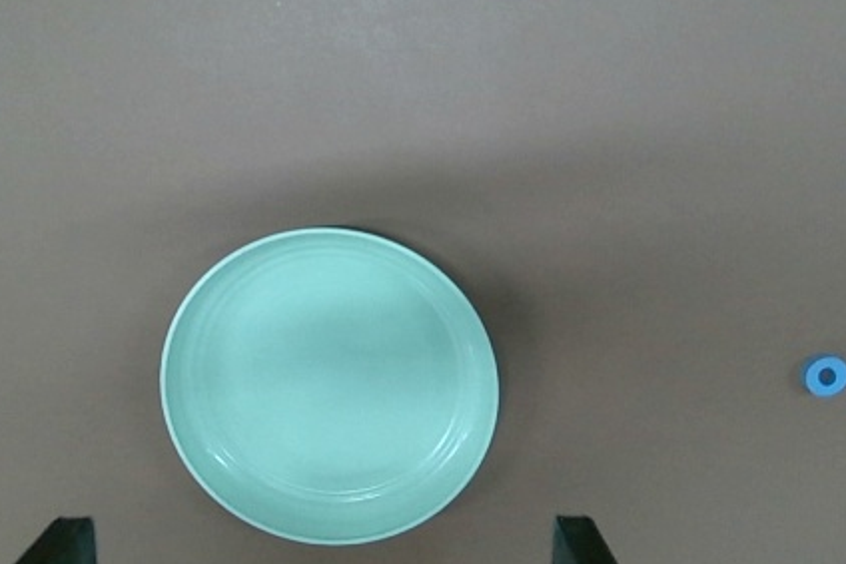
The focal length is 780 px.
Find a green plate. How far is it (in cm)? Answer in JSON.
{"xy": [332, 371], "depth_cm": 47.4}
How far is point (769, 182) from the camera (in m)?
0.438
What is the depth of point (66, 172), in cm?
46.1
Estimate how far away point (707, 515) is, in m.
0.484
